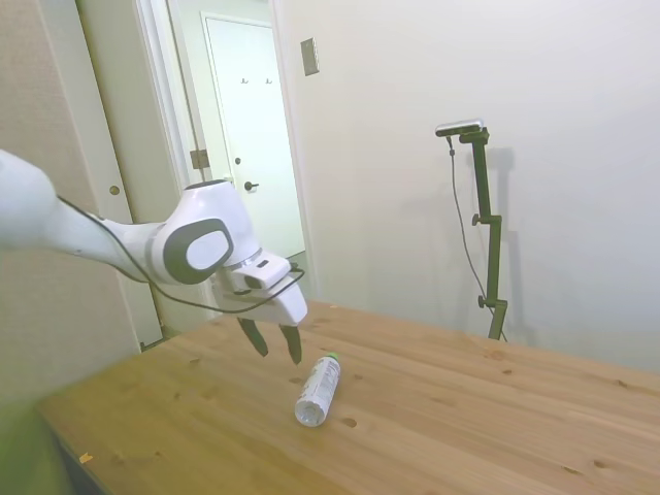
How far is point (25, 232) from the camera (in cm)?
42.0
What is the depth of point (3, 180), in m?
0.395
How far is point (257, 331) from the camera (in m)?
0.775
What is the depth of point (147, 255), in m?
0.577
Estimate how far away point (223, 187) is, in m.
0.625
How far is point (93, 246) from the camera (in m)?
0.574
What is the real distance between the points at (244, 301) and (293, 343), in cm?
11.3
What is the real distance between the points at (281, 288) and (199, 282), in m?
0.126
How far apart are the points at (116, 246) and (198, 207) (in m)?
0.137
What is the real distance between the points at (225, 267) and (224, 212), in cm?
9.1
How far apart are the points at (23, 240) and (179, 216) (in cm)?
19.6
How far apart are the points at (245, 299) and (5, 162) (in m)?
0.395
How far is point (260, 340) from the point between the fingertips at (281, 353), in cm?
4.8
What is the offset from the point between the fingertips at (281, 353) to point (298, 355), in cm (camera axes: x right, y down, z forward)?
3.6, -0.5, -3.3
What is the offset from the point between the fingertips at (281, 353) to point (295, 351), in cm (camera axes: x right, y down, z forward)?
3.1, -1.5, -4.3
